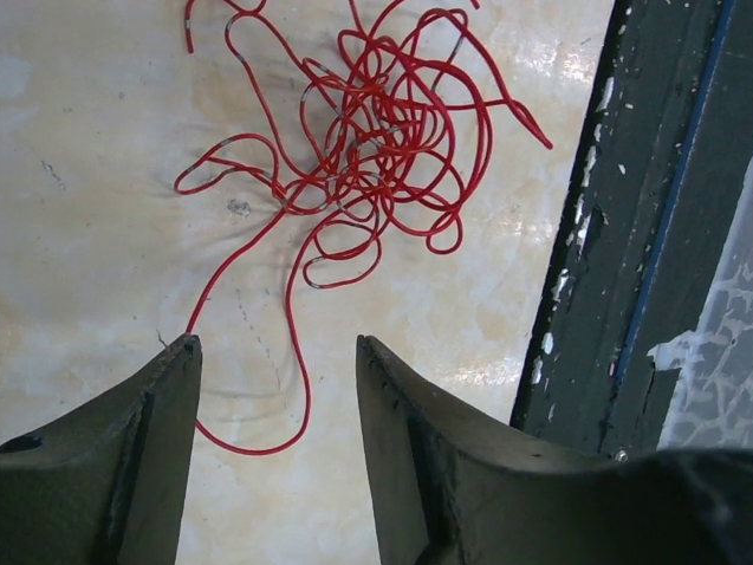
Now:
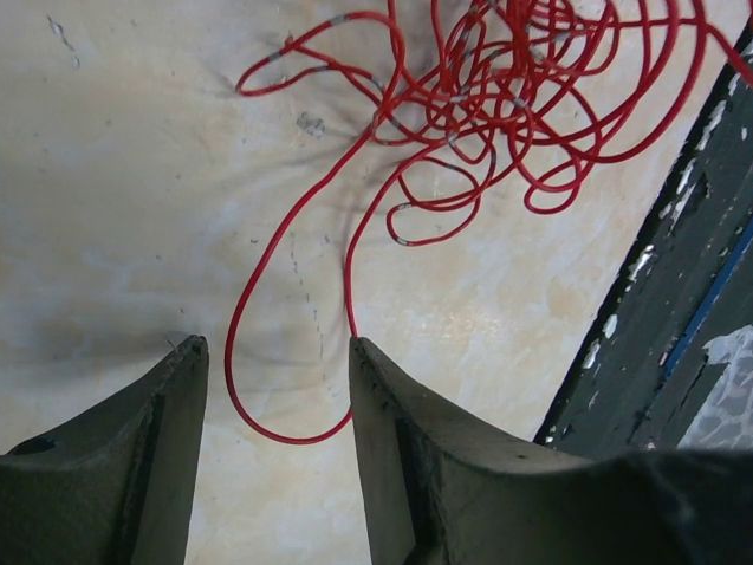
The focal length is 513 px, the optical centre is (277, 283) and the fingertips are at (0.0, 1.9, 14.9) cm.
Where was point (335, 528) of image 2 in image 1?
[320, 545]
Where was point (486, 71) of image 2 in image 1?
[358, 155]
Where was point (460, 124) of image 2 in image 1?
[341, 195]
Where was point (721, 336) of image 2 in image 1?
[662, 343]
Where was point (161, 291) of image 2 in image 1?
[139, 344]
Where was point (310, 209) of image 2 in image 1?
[248, 269]
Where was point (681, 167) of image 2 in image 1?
[573, 201]
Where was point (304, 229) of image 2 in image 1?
[247, 286]
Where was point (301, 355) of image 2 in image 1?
[261, 388]
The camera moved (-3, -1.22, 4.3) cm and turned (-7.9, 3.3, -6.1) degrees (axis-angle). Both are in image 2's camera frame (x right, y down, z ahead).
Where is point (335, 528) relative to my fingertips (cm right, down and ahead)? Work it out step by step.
Same point in image 1: (320, 545)
Lens distortion: small
Without the rotation = (320, 545) rotated by (7.9, -3.3, 6.1) degrees = (266, 462)
Parallax in x = 266 − 335 = -69 px
Pixels from centre = 266 − 277 = -11 px
Depth = (focal length × move right − pixels from centre × move ahead) ÷ parallax = (513 × (-3) − (-11) × 4.3) ÷ (-69) = (-1539 − (-47.3)) ÷ (-69) = -1491.7 ÷ (-69) = 21.6 cm
Right of the camera = (x − centre x) × depth ÷ focal length = (335 − 277) × 21.6 ÷ 513 = 2.4 cm
Down from the camera = (y − centre y) × depth ÷ focal length = (528 − 283) × 21.6 ÷ 513 = 10.3 cm
Offset = (right, down, depth) − fingertips = (2.4, 10.3, 21.6) − (0.0, 1.9, 14.9) = (2.4, 8.4, 6.7) cm
Would the fingertips close on that exact spot? no
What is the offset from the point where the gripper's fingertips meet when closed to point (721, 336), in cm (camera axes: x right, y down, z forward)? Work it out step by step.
Same point in image 1: (662, 343)
Lens distortion: small
Without the rotation = (662, 343) rotated by (7.9, -3.3, 6.1) degrees = (609, 308)
Parallax in x = 609 − 721 = -112 px
Pixels from centre = 609 − 277 = 332 px
Depth = (focal length × move right − pixels from centre × move ahead) ÷ parallax = (513 × (-3) − 332 × 4.3) ÷ (-112) = (-1539 − 1427.6) ÷ (-112) = -2966.6 ÷ (-112) = 26.5 cm
Right of the camera ≈ 23.3 cm
Down from the camera ≈ 2.8 cm
Offset = (right, down, depth) − fingertips = (23.3, 2.8, 26.5) − (0.0, 1.9, 14.9) = (23.3, 0.9, 11.6) cm
Would the fingertips close on that exact spot? no
